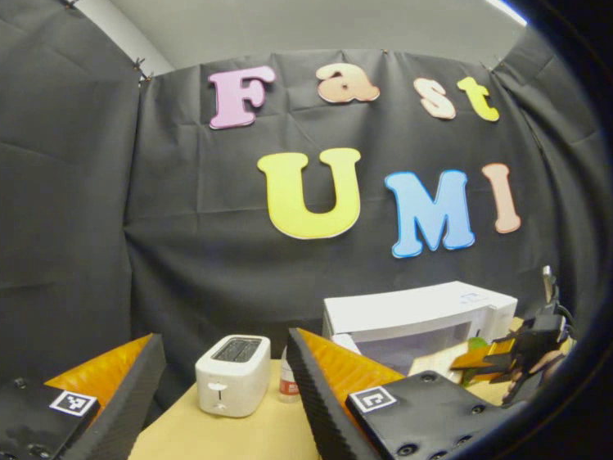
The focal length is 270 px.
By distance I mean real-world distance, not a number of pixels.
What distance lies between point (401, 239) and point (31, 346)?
1.15 m

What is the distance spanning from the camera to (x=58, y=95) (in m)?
0.41

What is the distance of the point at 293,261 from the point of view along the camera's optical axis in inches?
32.64

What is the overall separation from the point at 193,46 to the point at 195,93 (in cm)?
171.1

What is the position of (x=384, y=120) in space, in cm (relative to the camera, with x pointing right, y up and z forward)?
(34.0, 46.9, 93.3)

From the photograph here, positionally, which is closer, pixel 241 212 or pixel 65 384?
pixel 65 384

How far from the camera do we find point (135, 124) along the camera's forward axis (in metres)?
0.86

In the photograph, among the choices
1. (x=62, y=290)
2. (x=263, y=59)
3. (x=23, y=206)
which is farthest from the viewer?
(x=263, y=59)

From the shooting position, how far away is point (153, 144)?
0.86m

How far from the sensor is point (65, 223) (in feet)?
1.59

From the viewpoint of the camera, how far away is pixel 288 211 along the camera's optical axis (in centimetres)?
84.5

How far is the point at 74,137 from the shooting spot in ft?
1.68

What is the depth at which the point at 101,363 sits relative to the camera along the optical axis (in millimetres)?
79

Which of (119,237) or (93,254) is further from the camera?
(119,237)

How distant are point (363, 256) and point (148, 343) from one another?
0.80m

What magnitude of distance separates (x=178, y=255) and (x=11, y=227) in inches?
21.58

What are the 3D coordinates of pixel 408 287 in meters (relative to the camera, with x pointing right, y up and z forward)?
(0.376, -0.226, 0.864)

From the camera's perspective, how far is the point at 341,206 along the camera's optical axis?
86.0 cm

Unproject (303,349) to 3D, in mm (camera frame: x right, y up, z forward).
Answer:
(3, -70, 124)

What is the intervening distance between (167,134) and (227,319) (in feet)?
2.78

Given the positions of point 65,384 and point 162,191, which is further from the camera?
point 162,191

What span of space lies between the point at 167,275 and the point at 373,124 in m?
1.00

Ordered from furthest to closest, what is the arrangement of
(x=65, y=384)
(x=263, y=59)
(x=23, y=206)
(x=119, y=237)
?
1. (x=263, y=59)
2. (x=119, y=237)
3. (x=23, y=206)
4. (x=65, y=384)
